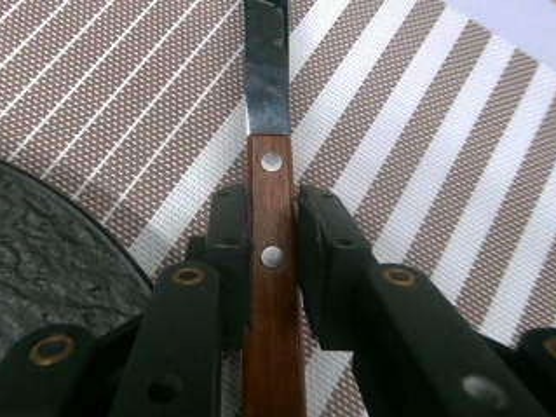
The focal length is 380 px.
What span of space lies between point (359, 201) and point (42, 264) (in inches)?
3.97

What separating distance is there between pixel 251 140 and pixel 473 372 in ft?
0.26

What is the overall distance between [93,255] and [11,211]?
26mm

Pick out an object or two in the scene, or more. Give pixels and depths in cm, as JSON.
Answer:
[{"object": "steel blade", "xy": [267, 98], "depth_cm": 11.4}]

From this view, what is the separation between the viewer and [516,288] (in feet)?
0.46

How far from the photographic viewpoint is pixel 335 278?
78 millimetres

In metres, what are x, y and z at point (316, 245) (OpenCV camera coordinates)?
(0.008, 0.008, 0.084)

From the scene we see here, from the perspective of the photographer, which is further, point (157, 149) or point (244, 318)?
point (157, 149)

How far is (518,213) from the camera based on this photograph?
0.15 m

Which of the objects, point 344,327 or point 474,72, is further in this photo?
point 474,72

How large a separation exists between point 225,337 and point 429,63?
0.13 m

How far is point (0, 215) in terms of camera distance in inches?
3.72

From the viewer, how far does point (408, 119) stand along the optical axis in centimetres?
14.7

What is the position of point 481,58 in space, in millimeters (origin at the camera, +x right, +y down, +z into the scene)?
(82, -61, 161)

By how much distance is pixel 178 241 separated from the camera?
12.2cm

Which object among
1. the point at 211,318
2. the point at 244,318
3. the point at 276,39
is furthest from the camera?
the point at 276,39

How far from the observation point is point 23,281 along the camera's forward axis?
95 mm

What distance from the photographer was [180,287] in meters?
0.07
